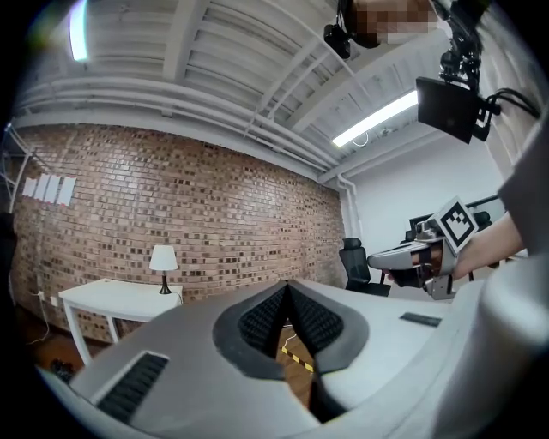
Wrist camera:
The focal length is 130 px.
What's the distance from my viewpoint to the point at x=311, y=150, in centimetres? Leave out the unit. 195.0
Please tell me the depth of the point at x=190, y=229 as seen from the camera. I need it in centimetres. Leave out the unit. 107.9
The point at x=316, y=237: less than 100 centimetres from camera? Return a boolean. False
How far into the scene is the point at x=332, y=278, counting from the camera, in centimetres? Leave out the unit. 215.6
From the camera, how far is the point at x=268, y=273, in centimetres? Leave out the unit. 146.1
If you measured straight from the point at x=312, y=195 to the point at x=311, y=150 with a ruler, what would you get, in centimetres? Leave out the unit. 79.3
